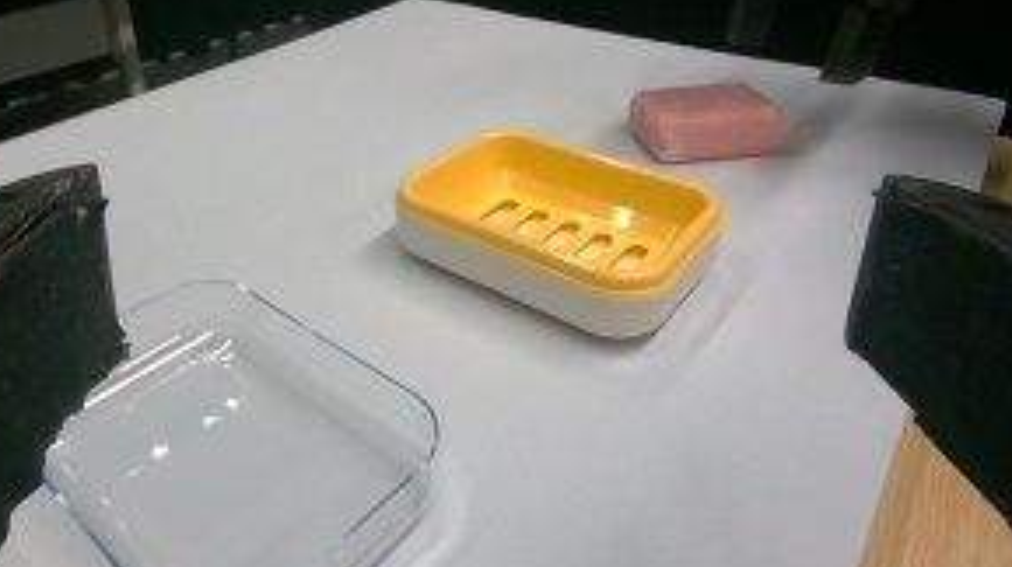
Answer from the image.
Is the pixel column number of the pink soap bar lower than that of the image's centre column?

No

If you counted objects on each side of the photo's vertical midline, which side's count, left or right, would leave out the pink soap bar?

Left

